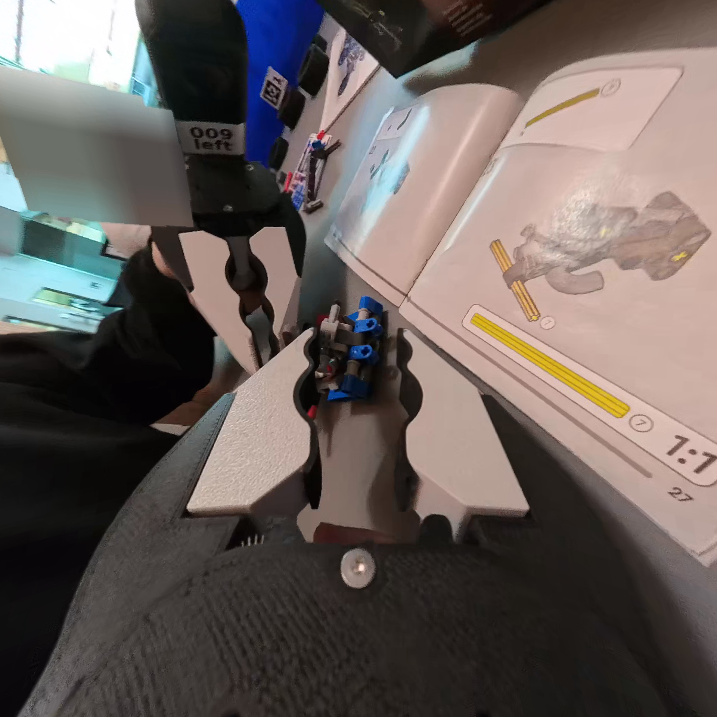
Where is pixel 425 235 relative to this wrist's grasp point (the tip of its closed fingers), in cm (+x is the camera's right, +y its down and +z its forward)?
(3.5, -4.9, 0.4)

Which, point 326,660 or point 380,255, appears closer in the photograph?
point 326,660

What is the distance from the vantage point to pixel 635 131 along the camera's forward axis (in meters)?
0.087

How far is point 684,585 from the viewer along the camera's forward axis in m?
0.070

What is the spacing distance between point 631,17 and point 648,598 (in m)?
0.182

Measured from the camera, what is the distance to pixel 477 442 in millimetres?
77

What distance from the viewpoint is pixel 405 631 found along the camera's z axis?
0.043 meters

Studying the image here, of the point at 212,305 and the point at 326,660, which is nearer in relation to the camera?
the point at 326,660

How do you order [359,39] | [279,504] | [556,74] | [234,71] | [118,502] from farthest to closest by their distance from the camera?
[118,502] → [359,39] → [234,71] → [556,74] → [279,504]

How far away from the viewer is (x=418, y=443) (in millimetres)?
76

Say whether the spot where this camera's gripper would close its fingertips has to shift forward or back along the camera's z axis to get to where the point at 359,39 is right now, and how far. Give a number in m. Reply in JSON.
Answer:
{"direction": "forward", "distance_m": 0.044}

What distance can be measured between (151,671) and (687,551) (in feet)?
0.358

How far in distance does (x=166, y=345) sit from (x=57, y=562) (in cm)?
20.1

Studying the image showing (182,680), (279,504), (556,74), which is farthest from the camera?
(556,74)

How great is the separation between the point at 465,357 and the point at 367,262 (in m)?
0.093

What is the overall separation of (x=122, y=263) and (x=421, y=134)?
240.66 inches

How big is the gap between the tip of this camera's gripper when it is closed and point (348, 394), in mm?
34

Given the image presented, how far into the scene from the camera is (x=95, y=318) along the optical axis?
12.969 ft

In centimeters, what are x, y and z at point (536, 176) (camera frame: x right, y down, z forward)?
(6.3, -6.4, 10.6)

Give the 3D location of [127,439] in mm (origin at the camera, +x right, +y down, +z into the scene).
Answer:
(-243, 85, 317)

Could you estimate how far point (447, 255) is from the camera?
0.133 m

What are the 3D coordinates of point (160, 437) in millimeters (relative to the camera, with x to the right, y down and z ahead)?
(-227, 91, 346)

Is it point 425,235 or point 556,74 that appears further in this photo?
point 425,235

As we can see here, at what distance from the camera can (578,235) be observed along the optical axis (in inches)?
3.77

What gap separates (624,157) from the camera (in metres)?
0.088

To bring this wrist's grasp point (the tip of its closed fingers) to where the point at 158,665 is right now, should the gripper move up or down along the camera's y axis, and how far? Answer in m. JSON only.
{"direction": "down", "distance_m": 0.055}

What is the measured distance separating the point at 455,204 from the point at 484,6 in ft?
0.305
